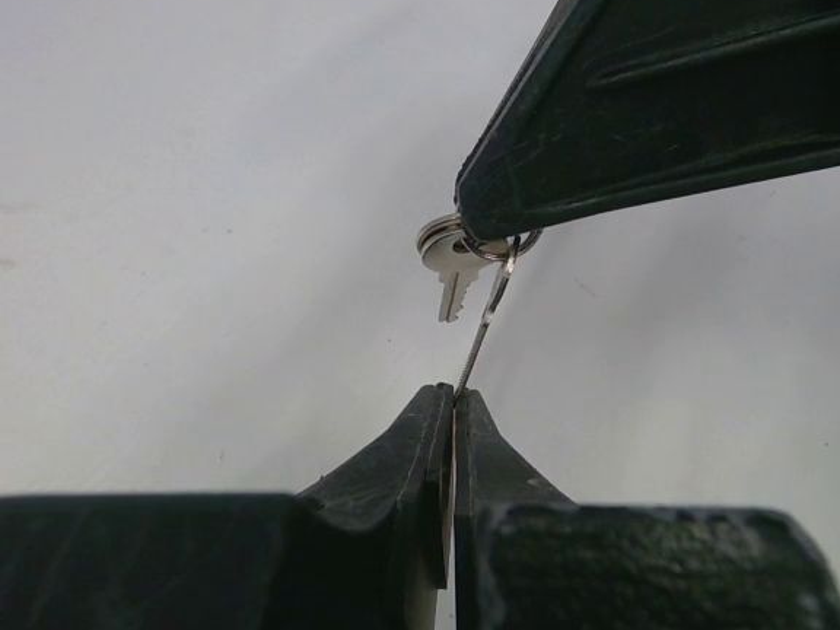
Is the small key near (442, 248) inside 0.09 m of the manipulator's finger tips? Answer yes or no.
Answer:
yes
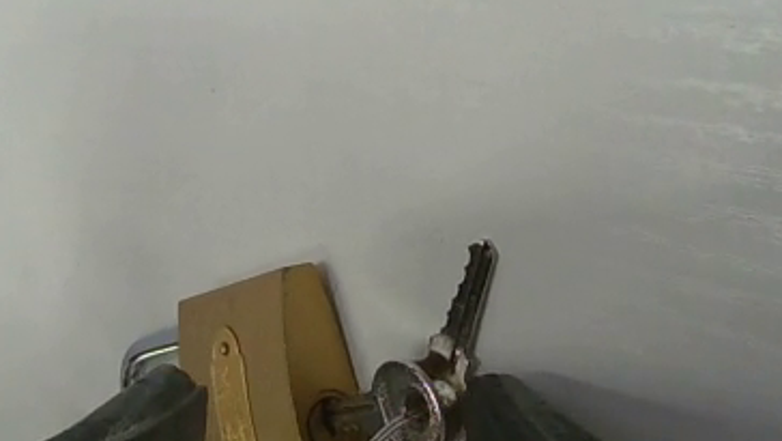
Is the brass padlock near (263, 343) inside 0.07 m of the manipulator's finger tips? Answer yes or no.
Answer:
yes
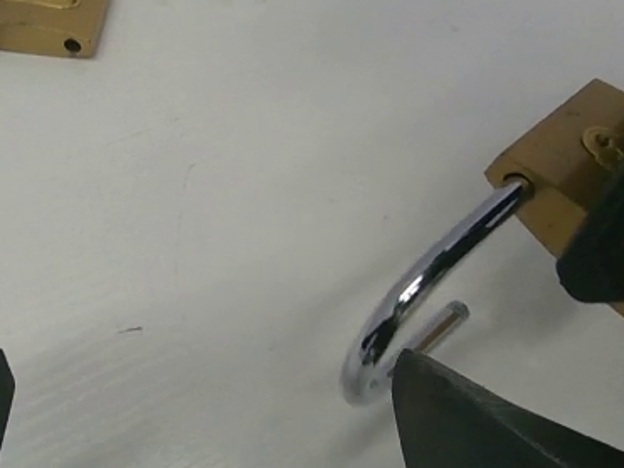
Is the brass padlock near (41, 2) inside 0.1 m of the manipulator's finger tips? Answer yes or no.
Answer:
no
